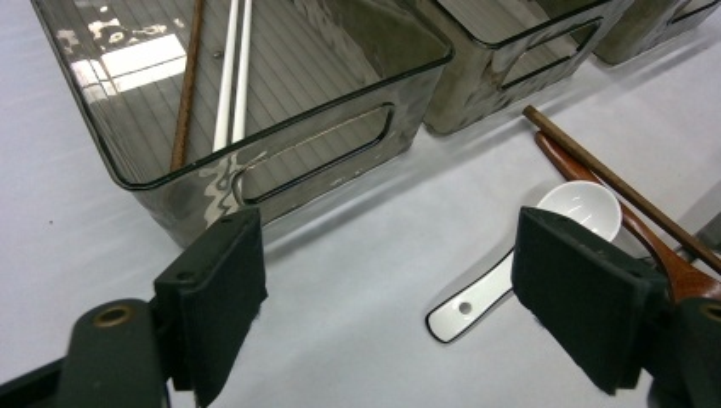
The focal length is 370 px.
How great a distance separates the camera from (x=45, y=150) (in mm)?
208

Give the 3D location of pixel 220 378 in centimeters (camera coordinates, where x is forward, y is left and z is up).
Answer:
(7.3, 2.8, -3.5)

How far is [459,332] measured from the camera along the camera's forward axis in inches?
7.43

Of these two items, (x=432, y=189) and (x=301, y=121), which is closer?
(x=301, y=121)

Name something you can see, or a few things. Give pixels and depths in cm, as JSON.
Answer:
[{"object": "white spoon", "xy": [492, 288], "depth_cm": 19.3}]

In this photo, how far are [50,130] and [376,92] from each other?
19.6cm

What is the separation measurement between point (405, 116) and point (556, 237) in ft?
0.42

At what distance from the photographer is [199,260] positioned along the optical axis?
0.07 meters

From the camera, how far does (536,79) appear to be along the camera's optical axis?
254 mm

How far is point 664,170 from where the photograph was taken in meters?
0.26

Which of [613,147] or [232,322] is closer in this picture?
[232,322]

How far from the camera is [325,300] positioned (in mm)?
190

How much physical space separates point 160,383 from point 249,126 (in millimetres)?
199

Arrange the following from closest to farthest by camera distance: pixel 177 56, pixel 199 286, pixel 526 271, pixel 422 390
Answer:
pixel 199 286, pixel 526 271, pixel 422 390, pixel 177 56

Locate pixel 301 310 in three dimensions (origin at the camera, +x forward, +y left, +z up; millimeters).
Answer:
(186, 29, -53)

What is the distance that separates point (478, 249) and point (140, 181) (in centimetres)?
19.5

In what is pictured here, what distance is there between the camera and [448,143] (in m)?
0.25

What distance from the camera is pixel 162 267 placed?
0.612 ft
